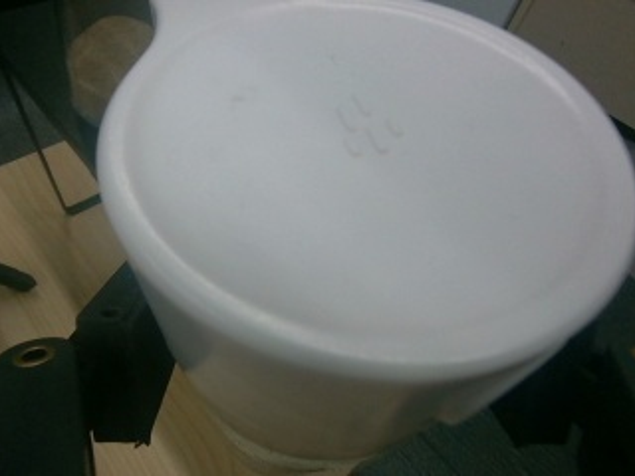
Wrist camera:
* **the spot at (60,252) distance to camera:** 17.0in
* **depth to the spot at (338,207):** 2.3in
* **the spot at (108,449) camera depth:** 12.8in
* **distance camera to the spot at (46,375):** 2.3in
* **the spot at (2,342) to the spot at (46,375) straight line:** 16.0in
* **depth order the spot at (48,46) vs the spot at (2,342) - farther:** The spot at (2,342)
* **distance camera to the spot at (44,350):** 2.5in
